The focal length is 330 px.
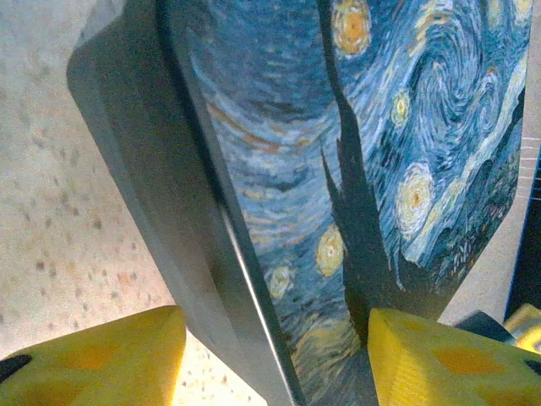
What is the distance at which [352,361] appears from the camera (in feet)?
0.289

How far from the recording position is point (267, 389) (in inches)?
3.32

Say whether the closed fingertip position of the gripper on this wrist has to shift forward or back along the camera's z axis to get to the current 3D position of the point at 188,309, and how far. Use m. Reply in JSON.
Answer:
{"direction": "forward", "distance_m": 0.023}

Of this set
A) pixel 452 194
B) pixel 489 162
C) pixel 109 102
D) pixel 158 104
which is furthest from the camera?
pixel 489 162

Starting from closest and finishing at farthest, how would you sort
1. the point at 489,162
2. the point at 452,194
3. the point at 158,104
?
the point at 158,104
the point at 452,194
the point at 489,162

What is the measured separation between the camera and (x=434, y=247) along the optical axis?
11.3cm

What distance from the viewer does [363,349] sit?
0.299 feet

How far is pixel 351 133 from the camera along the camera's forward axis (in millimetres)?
72

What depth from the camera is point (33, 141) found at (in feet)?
0.311

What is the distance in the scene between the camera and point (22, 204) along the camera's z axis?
0.313 feet

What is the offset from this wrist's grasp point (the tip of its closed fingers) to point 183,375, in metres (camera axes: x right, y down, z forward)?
(-0.040, 0.042, 0.050)

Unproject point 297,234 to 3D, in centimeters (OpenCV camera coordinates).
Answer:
(0.5, 0.6, 6.6)

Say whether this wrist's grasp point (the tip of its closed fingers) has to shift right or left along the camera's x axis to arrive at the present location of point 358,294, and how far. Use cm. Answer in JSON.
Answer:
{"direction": "right", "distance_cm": 2.2}

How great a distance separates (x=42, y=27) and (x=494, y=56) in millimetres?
149

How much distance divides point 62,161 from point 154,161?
50 millimetres

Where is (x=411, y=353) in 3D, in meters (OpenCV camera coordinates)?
(0.028, 0.030, 0.066)

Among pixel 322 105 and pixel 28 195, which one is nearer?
pixel 322 105

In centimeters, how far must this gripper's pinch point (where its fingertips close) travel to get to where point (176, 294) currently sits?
4.6

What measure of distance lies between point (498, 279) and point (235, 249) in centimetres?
58.8

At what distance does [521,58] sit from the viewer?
14.0 cm

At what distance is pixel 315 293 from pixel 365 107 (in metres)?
0.043

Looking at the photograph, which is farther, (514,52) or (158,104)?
(514,52)

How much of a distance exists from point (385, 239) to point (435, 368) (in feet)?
0.117

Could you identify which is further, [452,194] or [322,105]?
[452,194]

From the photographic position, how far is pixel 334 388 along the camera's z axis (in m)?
0.085

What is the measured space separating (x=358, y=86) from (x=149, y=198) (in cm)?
5.8

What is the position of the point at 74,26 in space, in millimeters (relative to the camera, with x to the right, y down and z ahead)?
(-58, -52, 97)
